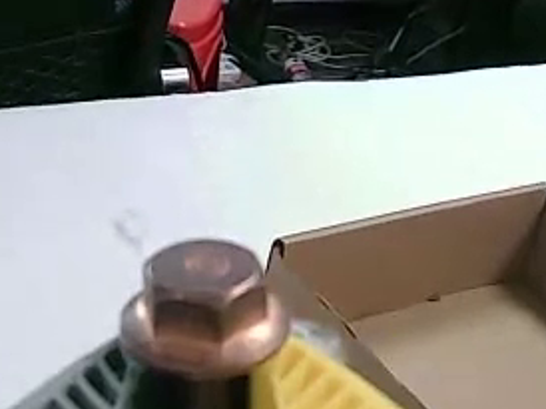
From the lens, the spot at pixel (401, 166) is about 640 millimetres away.
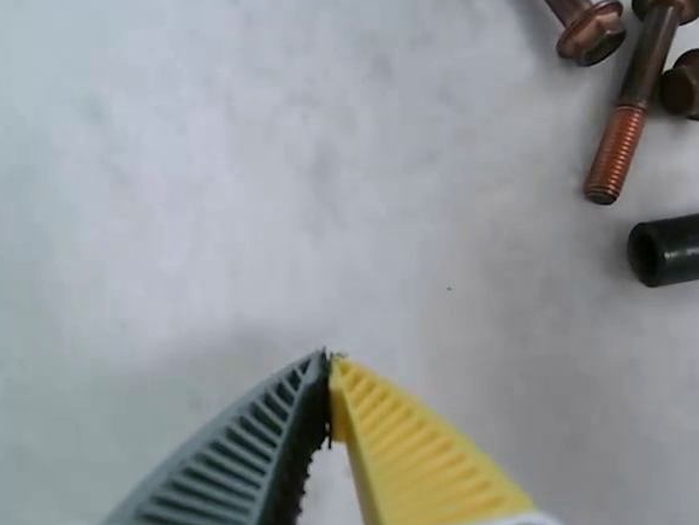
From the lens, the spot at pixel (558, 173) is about 165 millimetres away.
